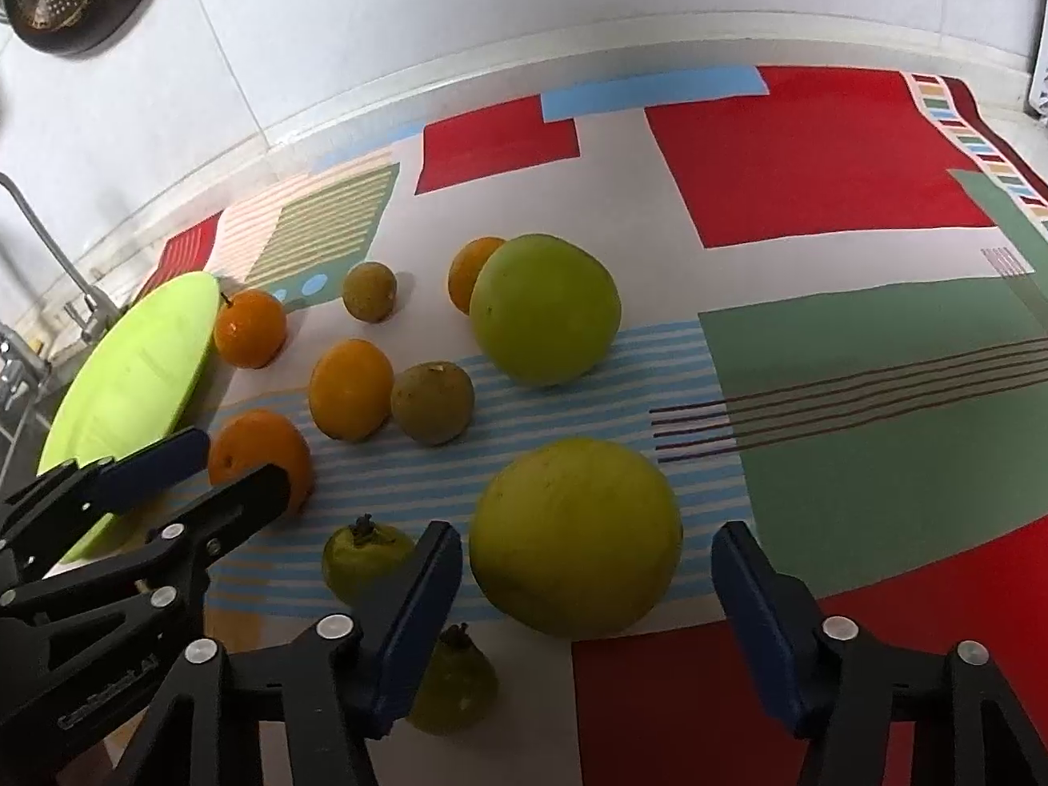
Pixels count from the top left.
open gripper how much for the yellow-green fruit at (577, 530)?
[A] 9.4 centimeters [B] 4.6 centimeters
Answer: [B]
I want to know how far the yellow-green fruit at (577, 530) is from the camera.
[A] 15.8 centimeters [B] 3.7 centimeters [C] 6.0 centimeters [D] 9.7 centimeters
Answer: [D]
